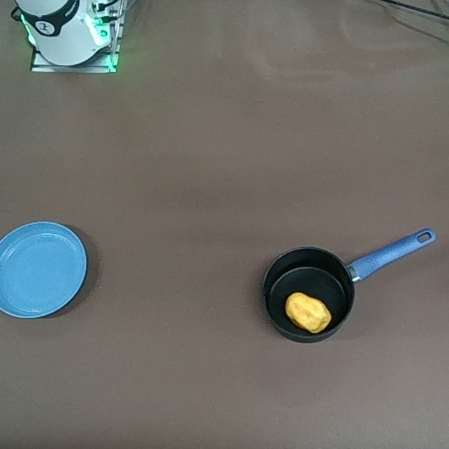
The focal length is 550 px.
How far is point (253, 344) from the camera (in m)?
1.056
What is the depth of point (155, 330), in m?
1.064
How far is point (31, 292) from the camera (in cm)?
108.4
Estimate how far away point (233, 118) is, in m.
1.215
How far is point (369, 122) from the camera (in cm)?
121.1
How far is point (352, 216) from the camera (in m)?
1.142
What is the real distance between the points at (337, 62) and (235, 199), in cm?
40.5
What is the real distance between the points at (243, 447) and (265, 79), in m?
0.780
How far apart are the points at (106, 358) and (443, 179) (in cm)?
77.1
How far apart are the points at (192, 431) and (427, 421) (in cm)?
43.0
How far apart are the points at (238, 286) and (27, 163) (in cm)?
53.5
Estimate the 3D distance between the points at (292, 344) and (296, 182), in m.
0.345
